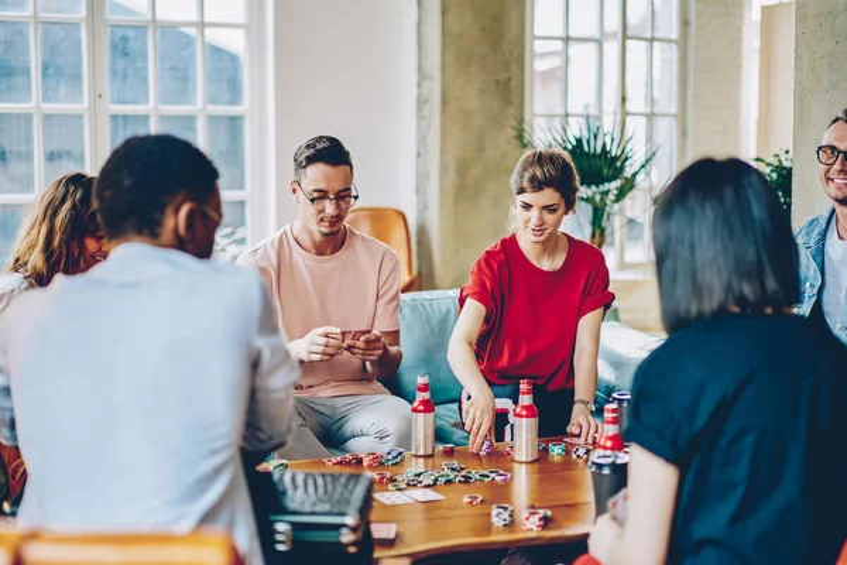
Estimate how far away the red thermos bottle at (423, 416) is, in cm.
301.0
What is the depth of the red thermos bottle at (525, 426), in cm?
295.3
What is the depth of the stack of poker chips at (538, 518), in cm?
241.0
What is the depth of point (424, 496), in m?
2.65
